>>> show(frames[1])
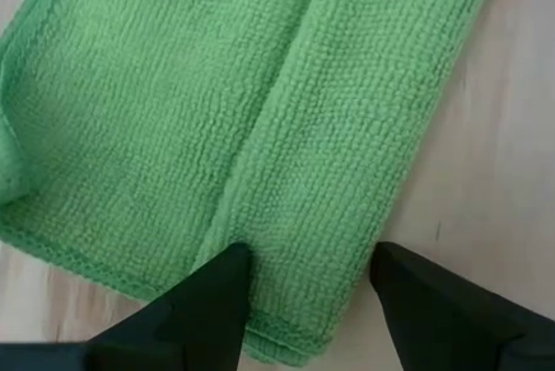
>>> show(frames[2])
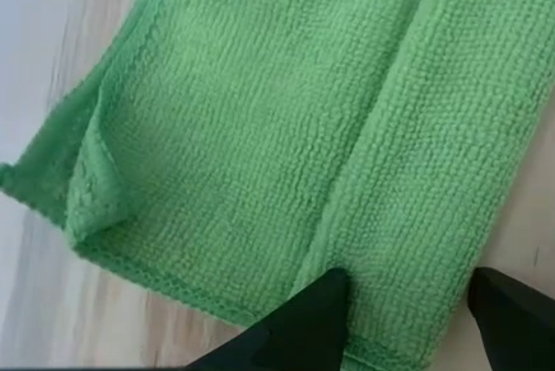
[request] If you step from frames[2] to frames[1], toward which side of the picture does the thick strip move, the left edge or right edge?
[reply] Left edge
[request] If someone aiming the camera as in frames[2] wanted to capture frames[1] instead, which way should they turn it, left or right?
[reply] Right
